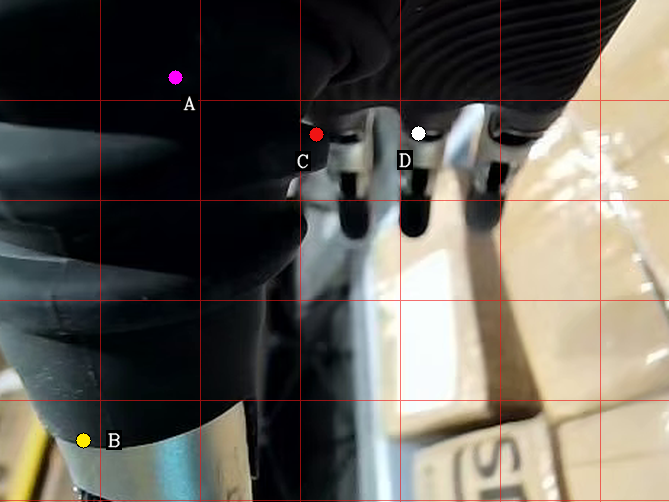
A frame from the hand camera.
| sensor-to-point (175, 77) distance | 5.1 cm |
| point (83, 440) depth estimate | 6.7 cm |
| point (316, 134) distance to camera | 6.9 cm |
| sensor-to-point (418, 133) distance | 14.7 cm |
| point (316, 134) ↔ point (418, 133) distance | 8.7 cm |
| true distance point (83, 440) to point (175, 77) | 5.4 cm |
